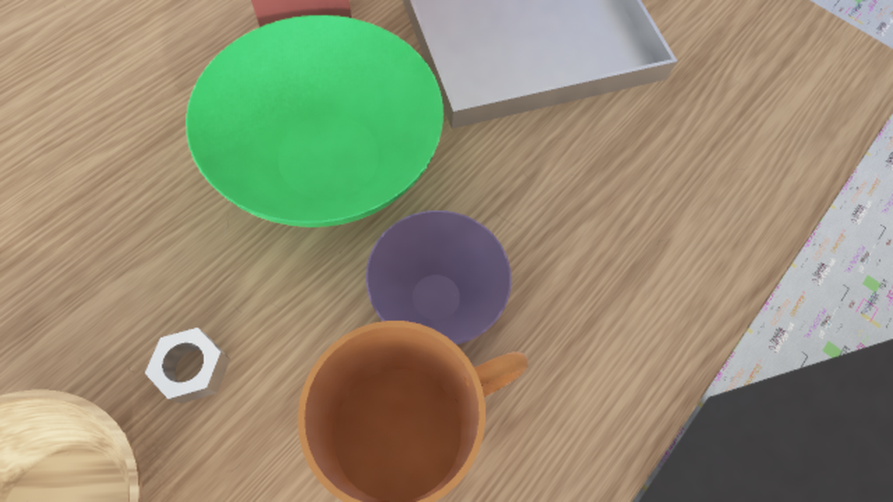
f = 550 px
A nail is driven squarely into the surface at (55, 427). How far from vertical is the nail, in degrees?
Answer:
63°.
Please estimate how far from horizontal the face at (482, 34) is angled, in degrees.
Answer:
0°.
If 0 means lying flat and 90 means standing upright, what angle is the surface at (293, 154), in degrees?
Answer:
0°.
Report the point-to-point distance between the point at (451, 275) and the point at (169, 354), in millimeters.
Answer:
186mm.
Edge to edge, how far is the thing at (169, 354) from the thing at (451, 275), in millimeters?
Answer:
98mm.
